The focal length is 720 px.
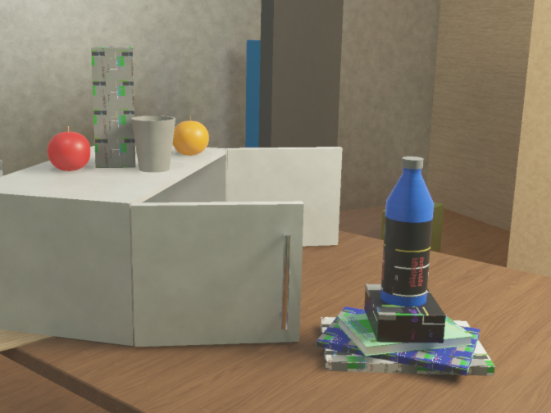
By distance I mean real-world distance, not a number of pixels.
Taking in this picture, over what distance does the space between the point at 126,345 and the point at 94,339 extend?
0.052m

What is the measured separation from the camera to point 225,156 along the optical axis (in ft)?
5.064

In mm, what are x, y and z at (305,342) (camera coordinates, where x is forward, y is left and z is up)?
(1143, -47, -215)

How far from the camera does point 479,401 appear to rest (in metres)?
0.973

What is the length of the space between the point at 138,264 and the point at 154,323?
0.319 feet

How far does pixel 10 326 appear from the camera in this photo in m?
1.146

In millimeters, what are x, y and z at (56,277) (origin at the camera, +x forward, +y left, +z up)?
(1106, 339, -110)

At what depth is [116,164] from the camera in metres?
1.312

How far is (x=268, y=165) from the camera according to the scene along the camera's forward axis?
1570mm

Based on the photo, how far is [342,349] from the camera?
3.529ft

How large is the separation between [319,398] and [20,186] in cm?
57.9

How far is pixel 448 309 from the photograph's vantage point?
4.249ft

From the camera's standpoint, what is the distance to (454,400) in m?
0.976

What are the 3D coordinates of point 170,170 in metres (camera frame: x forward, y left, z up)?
(1.306, 0.190, 0.066)

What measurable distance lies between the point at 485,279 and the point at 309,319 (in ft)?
1.402

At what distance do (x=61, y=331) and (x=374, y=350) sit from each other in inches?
19.17

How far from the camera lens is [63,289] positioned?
3.638ft

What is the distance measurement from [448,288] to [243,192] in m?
0.478
